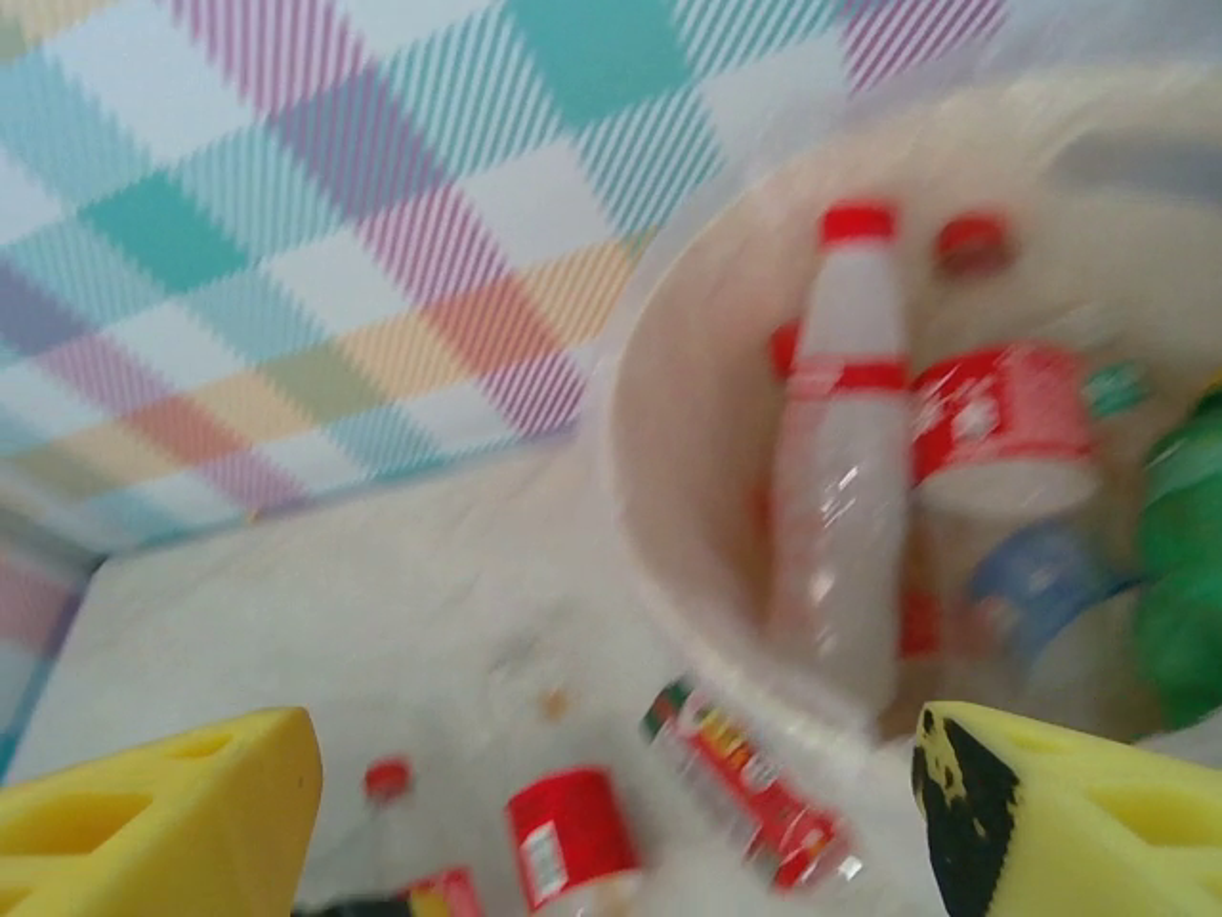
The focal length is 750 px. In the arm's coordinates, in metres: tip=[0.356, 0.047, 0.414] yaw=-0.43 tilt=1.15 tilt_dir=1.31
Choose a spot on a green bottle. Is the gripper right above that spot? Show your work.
Green bottle: at (1188, 554)
Going straight down, the gripper lands: below the image
Gap right in the image ~ 0.132 m
Gap up in the image ~ 0.093 m
Image right, in the arm's axes = (cos(yaw), sin(yaw)) = (cos(-0.43), sin(-0.43)) = (0.909, -0.417)
Image up, in the arm's axes = (-sin(yaw), cos(yaw)) = (0.417, 0.909)
Move = gap right * image right + gap up * image up = 0.132 * (0.909, -0.417) + 0.093 * (0.417, 0.909) = (0.159, 0.029) m
New position = tip + move = (0.356, 0.047) + (0.159, 0.029) = (0.515, 0.076) m
Length of the move = sqrt(0.159**2 + 0.029**2) = 0.162 m
Lined up (within 0.02 m)? 0.162 >= 0.02, so no
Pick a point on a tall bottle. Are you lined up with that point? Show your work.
Tall bottle: at (841, 461)
Going straight down, the gripper lands: below the image
Gap right in the image ~ 0.036 m
Gap up in the image ~ 0.147 m
Image right, in the arm's axes = (cos(yaw), sin(yaw)) = (cos(-0.43), sin(-0.43)) = (0.909, -0.417)
Image up, in the arm's axes = (-sin(yaw), cos(yaw)) = (0.417, 0.909)
Move = gap right * image right + gap up * image up = 0.036 * (0.909, -0.417) + 0.147 * (0.417, 0.909) = (0.094, 0.119) m
New position = tip + move = (0.356, 0.047) + (0.094, 0.119) = (0.450, 0.166) m
Length of the move = sqrt(0.094**2 + 0.119**2) = 0.152 m
Lined up (within 0.02 m)? 0.152 >= 0.02, so no
